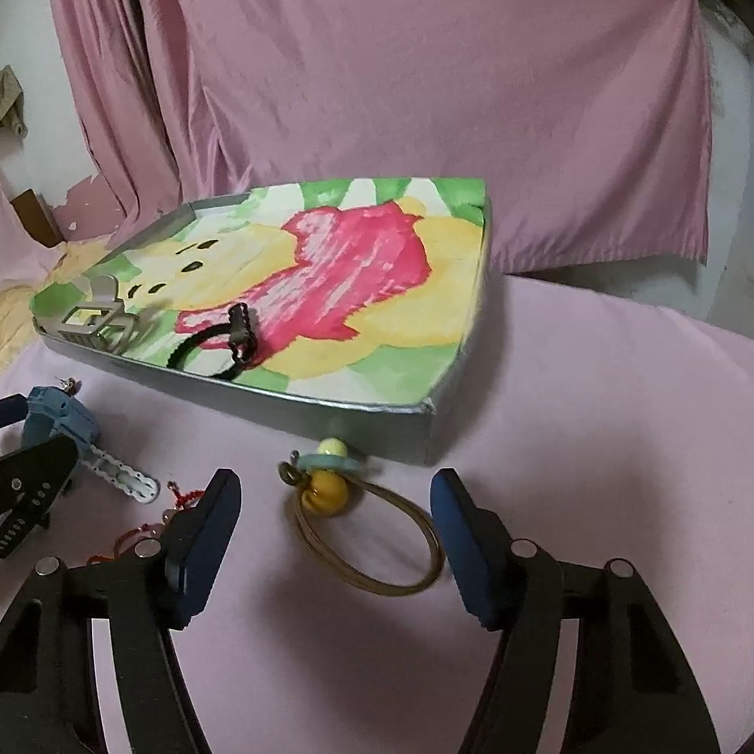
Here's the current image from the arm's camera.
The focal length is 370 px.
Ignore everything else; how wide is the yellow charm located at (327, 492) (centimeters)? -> 1.6 cm
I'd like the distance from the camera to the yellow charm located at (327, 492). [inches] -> 5.1 in
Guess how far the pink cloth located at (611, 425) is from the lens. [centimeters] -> 13.6 cm
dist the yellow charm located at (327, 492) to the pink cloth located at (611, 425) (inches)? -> 5.4 in
